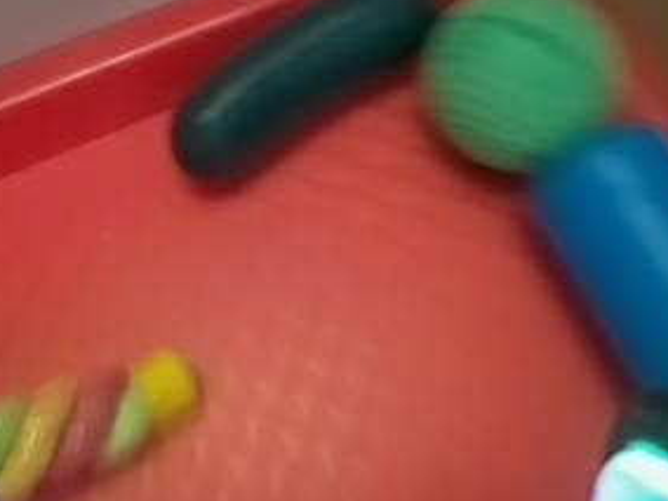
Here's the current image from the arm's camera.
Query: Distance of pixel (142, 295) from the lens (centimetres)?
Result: 16.2 centimetres
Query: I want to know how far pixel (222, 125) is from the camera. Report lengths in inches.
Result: 6.3 inches
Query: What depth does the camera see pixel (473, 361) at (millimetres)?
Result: 161 millimetres
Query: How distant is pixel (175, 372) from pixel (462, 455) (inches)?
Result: 2.3 inches
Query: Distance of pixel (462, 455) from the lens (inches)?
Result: 6.1 inches
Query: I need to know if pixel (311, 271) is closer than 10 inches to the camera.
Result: yes
